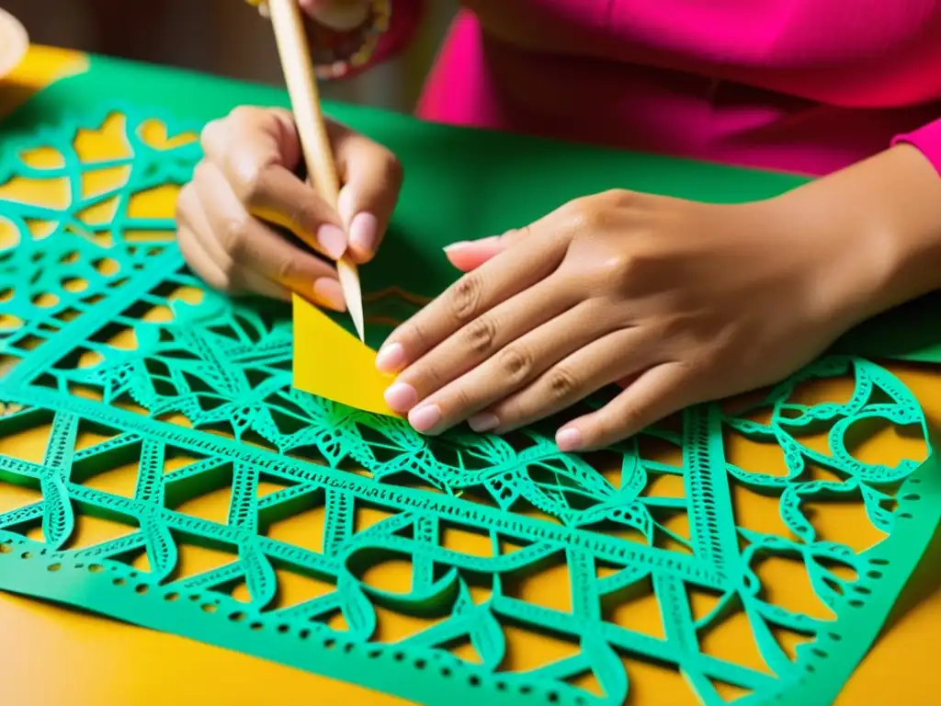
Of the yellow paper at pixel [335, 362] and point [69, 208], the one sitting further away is point [69, 208].
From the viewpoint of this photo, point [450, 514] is 42.7 centimeters away.
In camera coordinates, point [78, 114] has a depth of 59.9 centimeters.
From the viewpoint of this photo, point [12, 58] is 61.5 centimeters away.
